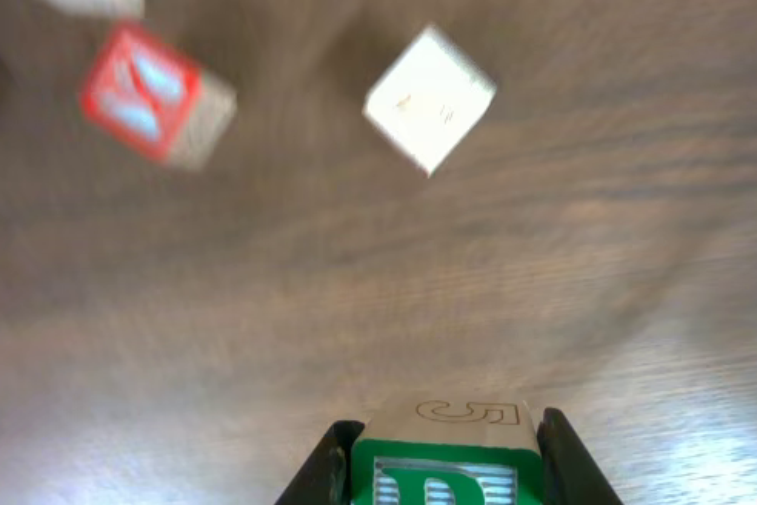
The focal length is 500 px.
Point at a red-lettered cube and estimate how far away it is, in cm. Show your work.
Location: (156, 100)
Endpoints: (130, 144), (184, 56)
Size in the image = sqrt((184 - 130)^2 + (144 - 56)^2) = 103 px
Physical size ≈ 3.3 cm
Depth = focal length * physical size / size in the image = 500 * 3.3 / 103 = 16.0 cm
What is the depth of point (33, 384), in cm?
20.0
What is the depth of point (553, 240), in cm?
19.7
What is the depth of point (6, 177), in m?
0.191
